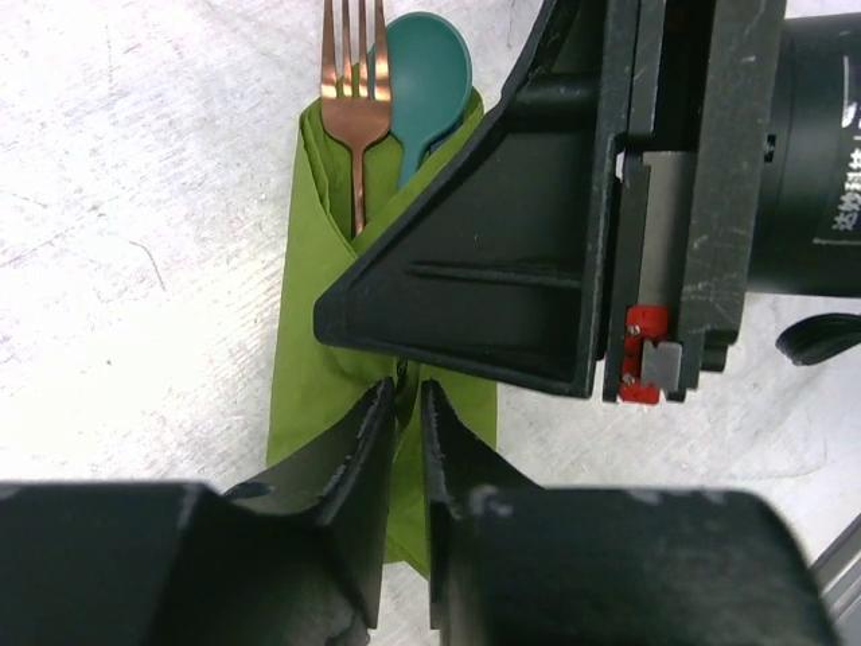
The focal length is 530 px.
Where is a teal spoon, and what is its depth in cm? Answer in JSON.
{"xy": [428, 54], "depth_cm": 19.9}
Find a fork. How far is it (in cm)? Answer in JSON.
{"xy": [357, 113], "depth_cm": 20.0}
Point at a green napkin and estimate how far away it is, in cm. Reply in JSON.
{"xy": [318, 382], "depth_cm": 17.7}
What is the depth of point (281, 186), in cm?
20.0
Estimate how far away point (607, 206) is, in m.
0.102
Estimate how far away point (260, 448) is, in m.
0.197
